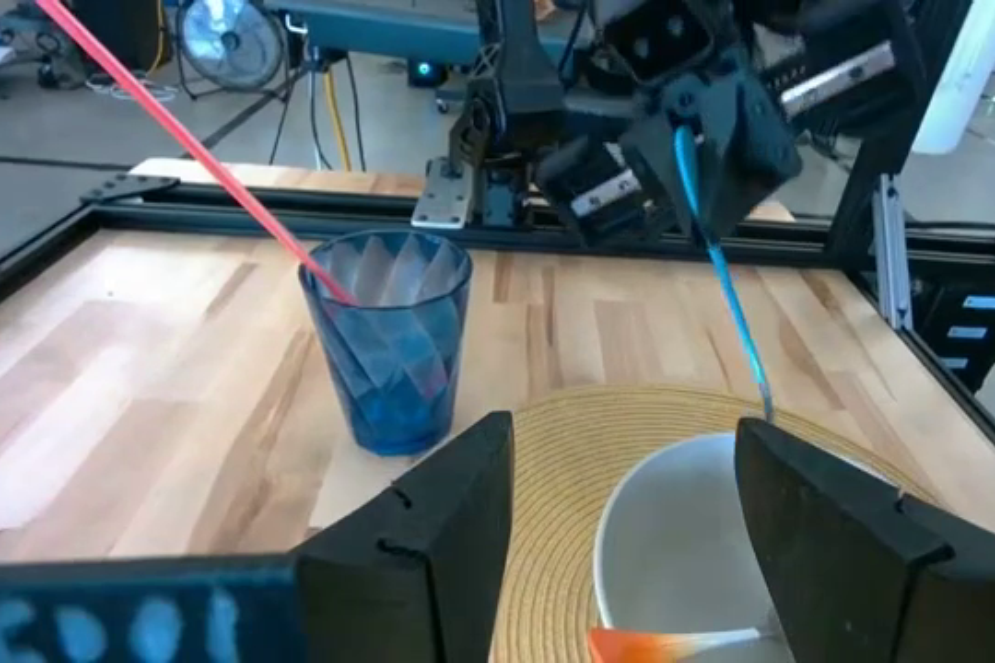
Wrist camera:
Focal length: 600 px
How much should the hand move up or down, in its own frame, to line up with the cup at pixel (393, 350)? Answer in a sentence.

The up/down offset of the cup at pixel (393, 350) from the tool axis, in the gripper frame, is 5.6 cm down.

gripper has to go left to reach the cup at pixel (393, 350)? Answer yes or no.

Yes

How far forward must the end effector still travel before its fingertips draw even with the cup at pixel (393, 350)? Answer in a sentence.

Ignoring sideways offset, the cup at pixel (393, 350) is ahead of the fingertips along the approach axis by 18.9 cm.

